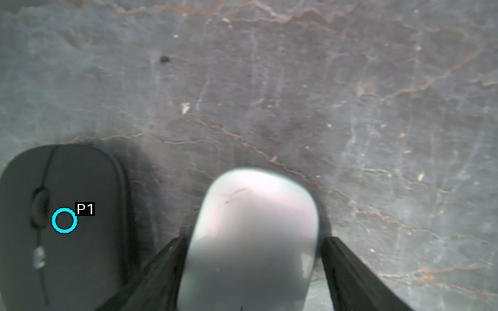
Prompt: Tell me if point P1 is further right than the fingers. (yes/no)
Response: No

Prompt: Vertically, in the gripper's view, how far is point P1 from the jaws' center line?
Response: Nudge it 33 mm up.

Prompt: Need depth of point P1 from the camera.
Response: Around 69 mm.

